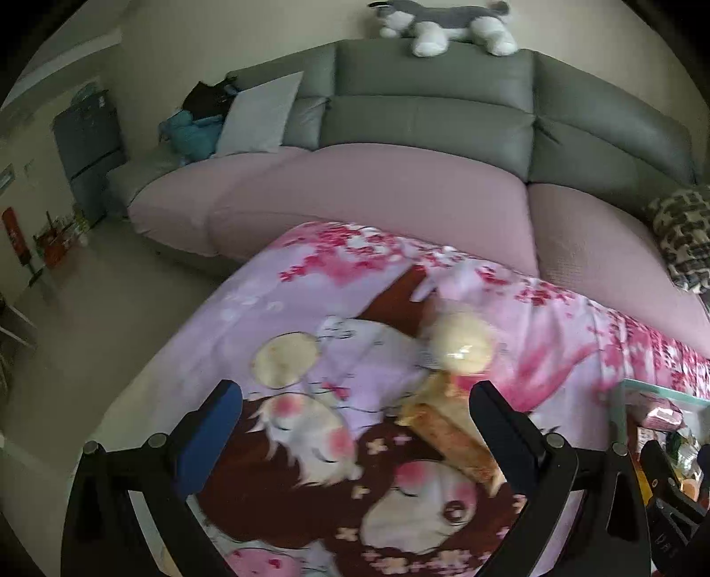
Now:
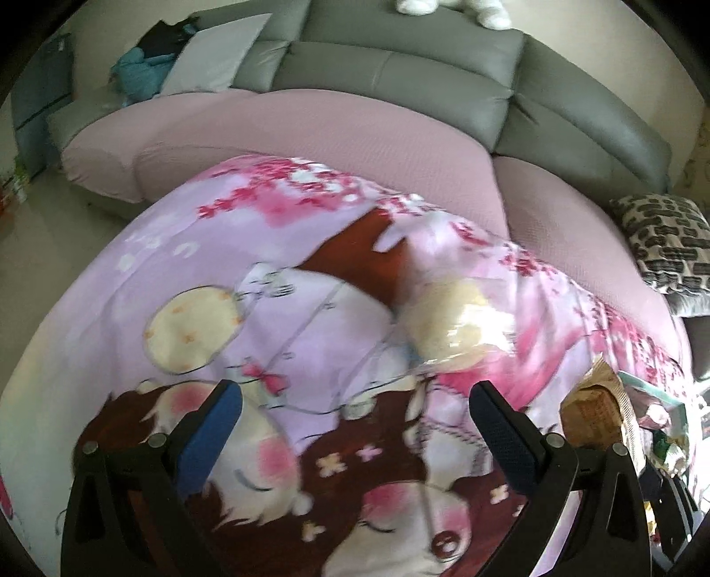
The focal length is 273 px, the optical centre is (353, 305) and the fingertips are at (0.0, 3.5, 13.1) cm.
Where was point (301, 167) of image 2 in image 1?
[355, 232]
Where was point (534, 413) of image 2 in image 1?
[536, 416]
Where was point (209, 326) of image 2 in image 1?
[298, 358]
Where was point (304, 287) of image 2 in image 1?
[361, 331]
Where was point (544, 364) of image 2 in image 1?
[550, 378]
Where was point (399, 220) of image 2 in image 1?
[432, 273]
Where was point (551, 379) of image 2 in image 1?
[557, 390]
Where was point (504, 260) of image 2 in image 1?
[520, 294]
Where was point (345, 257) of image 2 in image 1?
[389, 308]
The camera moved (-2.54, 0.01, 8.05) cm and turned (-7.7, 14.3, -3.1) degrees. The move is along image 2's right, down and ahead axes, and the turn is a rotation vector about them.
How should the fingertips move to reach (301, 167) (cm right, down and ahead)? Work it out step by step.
Same point in image 1: (355, 232)
Lens distortion: too large to triangulate
Depth by eye: about 28.8 cm
Right of the camera: about -6.1 cm
Down from the camera: about -16.3 cm
From the fingertips = (right, down, depth) - fingertips = (-6.1, -16.3, 28.8) - (0.0, 3.5, 13.1) = (-6.1, -19.8, 15.7) cm
Between the fingers? no
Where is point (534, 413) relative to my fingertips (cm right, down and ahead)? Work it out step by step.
Same point in image 1: (536, 416)
Lens distortion: significant, but it mostly cancels in the depth
With the camera's turn undone = (536, 416) rotated by (7.7, -14.3, 3.1) degrees = (440, 372)
Shift in x = 440 - 534 = -94 px
Pixels from centre = 440 - 353 = 87 px
Depth = (focal length * move right - pixels from centre * move ahead) / shift = (273 * (-2.54) - 87 * 8.05) / (-94) = (-693.42 - 700.35) / (-94) = -1393.77 / (-94) = 14.8 cm
Right of the camera: about 12.5 cm
Down from the camera: about 7.5 cm
From the fingertips = (right, down, depth) - fingertips = (12.5, 7.5, 14.8) - (0.0, 3.5, 13.1) = (12.5, 4.0, 1.7) cm
Between the fingers? no
